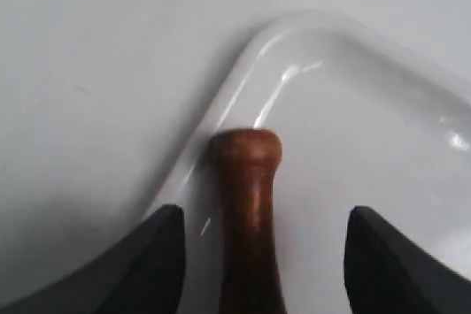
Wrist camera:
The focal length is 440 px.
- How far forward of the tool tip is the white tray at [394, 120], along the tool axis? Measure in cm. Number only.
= 5
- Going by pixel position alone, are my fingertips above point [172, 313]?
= yes
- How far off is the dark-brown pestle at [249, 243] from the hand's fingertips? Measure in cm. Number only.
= 1
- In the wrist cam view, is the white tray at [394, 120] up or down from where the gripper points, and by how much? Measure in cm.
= 2 up
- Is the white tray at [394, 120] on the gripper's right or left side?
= right
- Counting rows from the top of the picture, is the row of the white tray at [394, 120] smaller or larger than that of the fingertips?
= smaller
